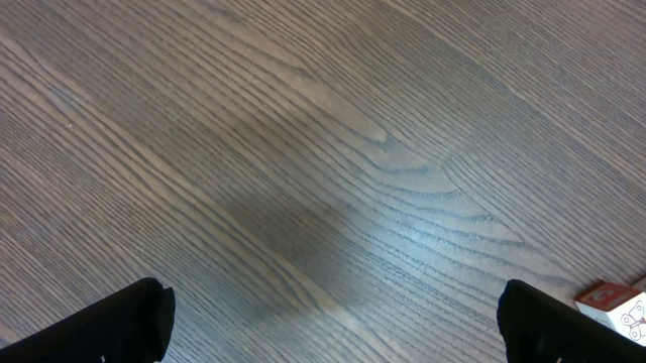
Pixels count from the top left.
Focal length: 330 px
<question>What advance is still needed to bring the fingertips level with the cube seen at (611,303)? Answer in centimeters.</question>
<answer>9.5 cm.</answer>
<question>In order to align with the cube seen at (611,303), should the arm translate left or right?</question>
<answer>Right for the cube seen at (611,303).</answer>
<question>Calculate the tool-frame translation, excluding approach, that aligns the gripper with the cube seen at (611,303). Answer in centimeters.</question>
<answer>Go 19.9 cm right and 10.2 cm down.</answer>
